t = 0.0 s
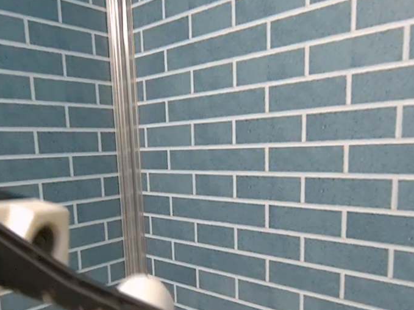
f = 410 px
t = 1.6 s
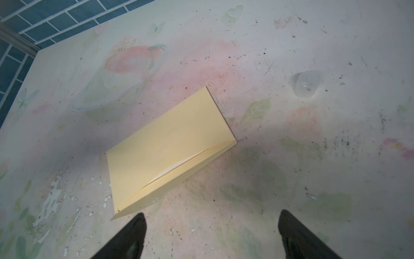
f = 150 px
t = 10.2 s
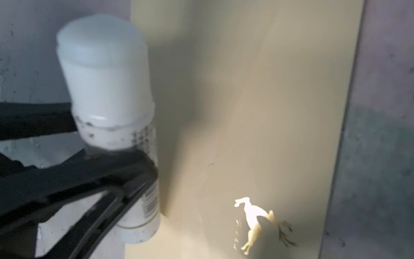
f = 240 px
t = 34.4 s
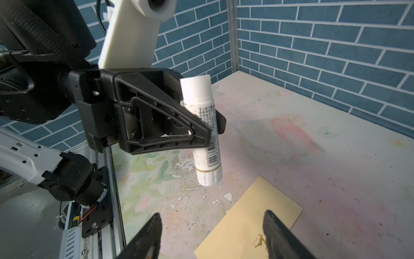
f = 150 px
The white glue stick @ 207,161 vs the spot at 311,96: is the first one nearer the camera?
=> Yes.
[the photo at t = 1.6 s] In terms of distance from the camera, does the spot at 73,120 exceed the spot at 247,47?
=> Yes.
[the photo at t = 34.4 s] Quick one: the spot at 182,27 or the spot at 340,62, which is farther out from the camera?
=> I'd go with the spot at 182,27.
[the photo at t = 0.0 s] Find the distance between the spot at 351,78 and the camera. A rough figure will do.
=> Approximately 55 cm.
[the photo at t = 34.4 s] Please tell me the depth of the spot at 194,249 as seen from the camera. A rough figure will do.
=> It's about 30 cm away.
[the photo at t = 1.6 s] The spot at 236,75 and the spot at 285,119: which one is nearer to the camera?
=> It looks like the spot at 285,119 is nearer.
